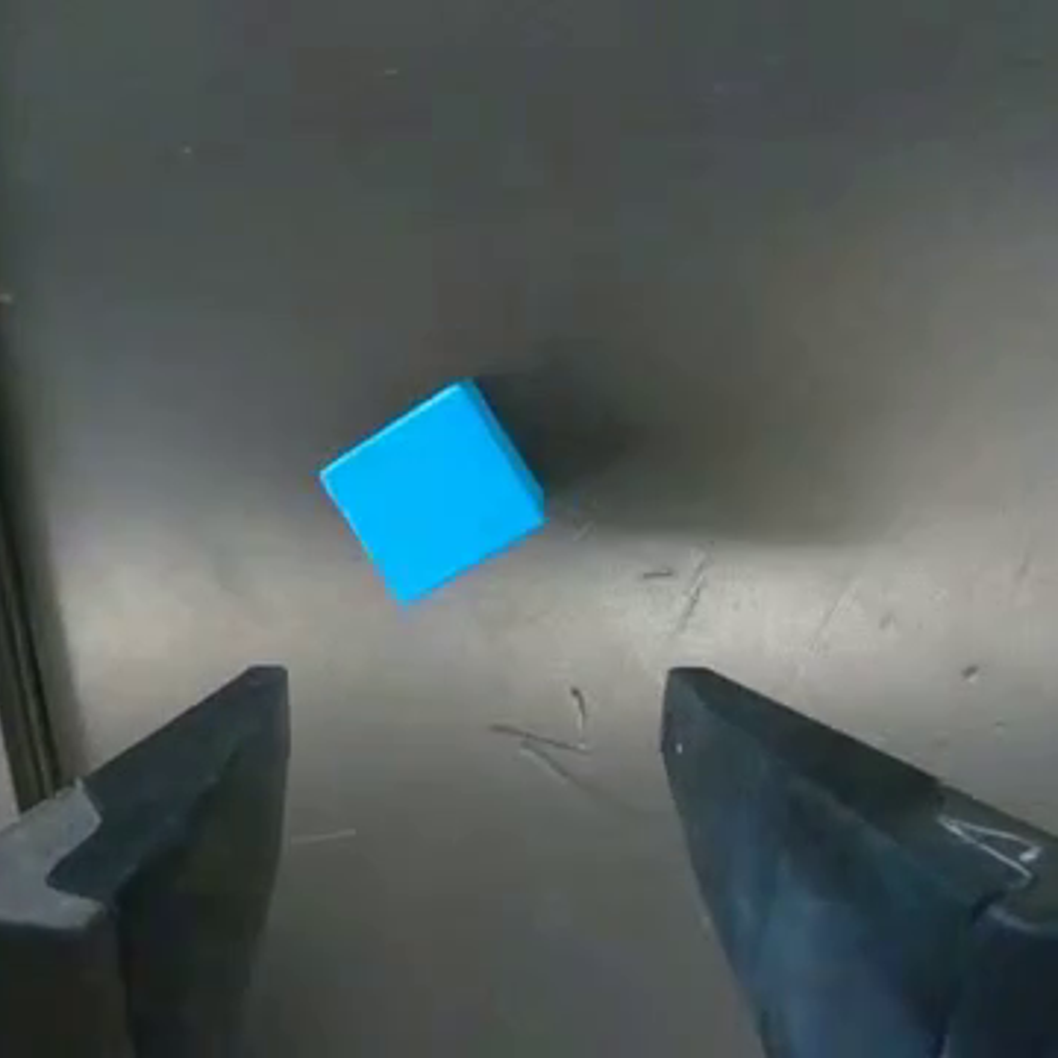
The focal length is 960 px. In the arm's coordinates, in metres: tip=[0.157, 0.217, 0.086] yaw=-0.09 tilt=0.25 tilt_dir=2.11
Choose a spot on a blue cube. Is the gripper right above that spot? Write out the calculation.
Blue cube: pixel (433, 492)
Where the gripper would land: (508, 569)
Error right in the image ≈ -0.013 m
Error up in the image ≈ 0.018 m
Image right, in the arm's axes = (cos(yaw), sin(yaw)) = (cos(-0.09), sin(-0.09)) = (0.996, -0.090)
Image up, in the arm's axes = (-sin(yaw), cos(yaw)) = (0.090, 0.996)
Move = error right × image right + error up × image up = -0.013 × (0.996, -0.090) + 0.018 × (0.090, 0.996) = (-0.011, 0.019) m
Goal = tip + move = (0.157, 0.217) + (-0.011, 0.019) = (0.146, 0.236) m
Length of the move = √((-0.011)² + 0.019²) = 0.022 m
Lined up (within 0.02 m)? 0.022 ≥ 0.02, so no
